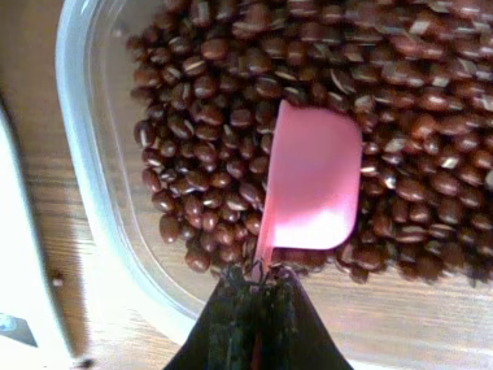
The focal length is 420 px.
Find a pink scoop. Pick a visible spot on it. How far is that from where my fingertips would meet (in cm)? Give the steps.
Where the fingertips would meet: pixel (266, 290), depth ≈ 9.5 cm
Pink scoop: pixel (318, 142), depth ≈ 11.4 cm
Forward = object depth - fingertip depth = 11.4 - 9.5 = 1.9 cm
Right of the fingertips ≈ 1.4 cm
Down from the fingertips ≈ -3.3 cm
Straight-line distance = √(forward² + right² + down²) = √(1.9² + 1.4² + (-3.3)²) = 4.1 cm
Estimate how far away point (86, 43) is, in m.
0.114
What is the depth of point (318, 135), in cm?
11.4
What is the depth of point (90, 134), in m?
0.120
